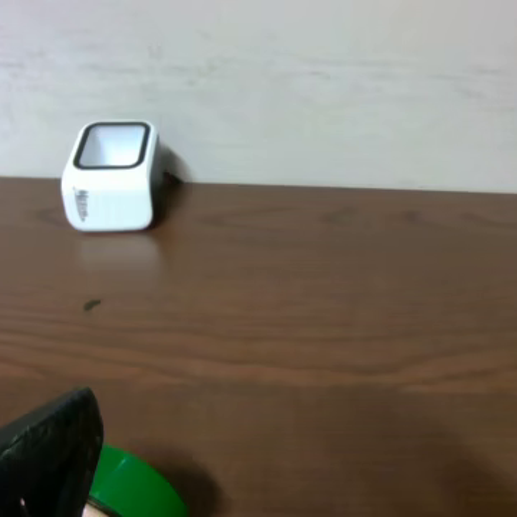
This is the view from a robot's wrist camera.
Q1. Estimate the gripper-frame move that brings the fingertips to the green-lidded jar. Give it in millimeters.
A1. left by 80 mm / down by 95 mm / forward by 61 mm

